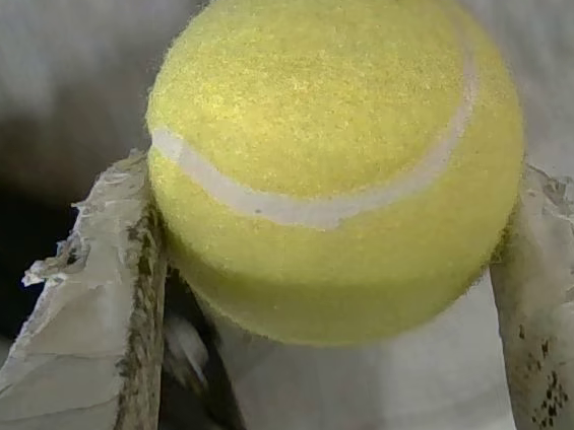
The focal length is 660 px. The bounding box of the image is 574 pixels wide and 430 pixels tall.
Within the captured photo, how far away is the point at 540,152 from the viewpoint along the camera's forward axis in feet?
1.71

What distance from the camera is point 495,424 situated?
0.68m

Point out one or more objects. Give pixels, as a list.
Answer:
- ball (335, 152)

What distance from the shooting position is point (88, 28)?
0.47 metres

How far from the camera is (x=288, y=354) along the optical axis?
0.64 meters

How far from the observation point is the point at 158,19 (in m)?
0.47

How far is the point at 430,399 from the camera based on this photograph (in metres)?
0.66
